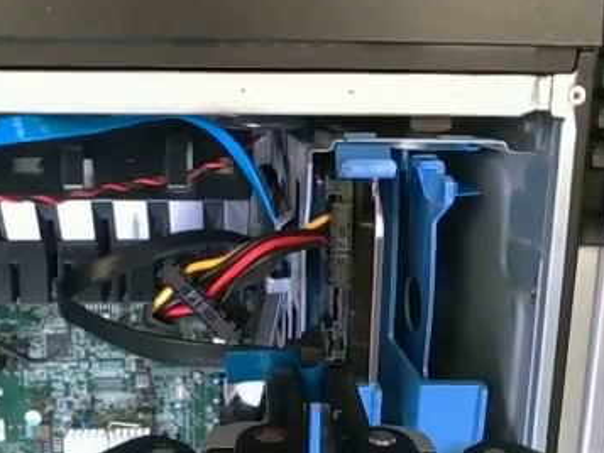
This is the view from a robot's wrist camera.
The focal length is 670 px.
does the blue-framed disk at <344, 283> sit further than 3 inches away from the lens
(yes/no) yes
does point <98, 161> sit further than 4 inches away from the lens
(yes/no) yes
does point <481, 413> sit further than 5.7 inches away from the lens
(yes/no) yes
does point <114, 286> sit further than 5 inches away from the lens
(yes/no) yes
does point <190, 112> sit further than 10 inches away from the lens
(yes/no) no
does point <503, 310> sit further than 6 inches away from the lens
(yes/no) yes
